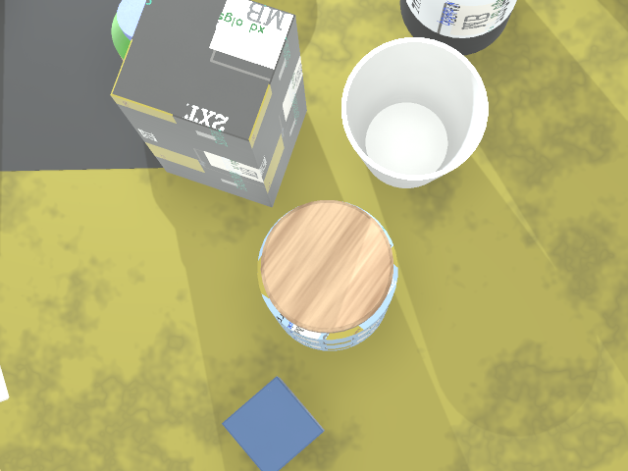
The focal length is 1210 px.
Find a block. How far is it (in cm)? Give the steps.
Pixel: (273, 426)
Edges: (245, 451), (300, 403)
Size in the image = √((300 - 245)² + (451 - 403)²) = 73 px
True size ≈ 4.4 cm
Depth = focal length × true size / size in the image = 1210 × 4.4 / 73 = 72.9 cm
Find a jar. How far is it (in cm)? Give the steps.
Pixel: (328, 274)
Edges: (261, 247), (391, 300)
Size in the image = √((391 - 261)² + (300 - 247)²) = 140 px
True size ≈ 7.8 cm
Depth = focal length × true size / size in the image = 1210 × 7.8 / 140 = 67.4 cm
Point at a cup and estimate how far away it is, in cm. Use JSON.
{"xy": [414, 111], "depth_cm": 81.1}
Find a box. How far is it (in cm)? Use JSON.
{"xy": [216, 91], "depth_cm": 61.4}
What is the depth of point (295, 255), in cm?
65.4
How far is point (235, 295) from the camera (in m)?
0.800
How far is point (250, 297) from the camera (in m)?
0.800
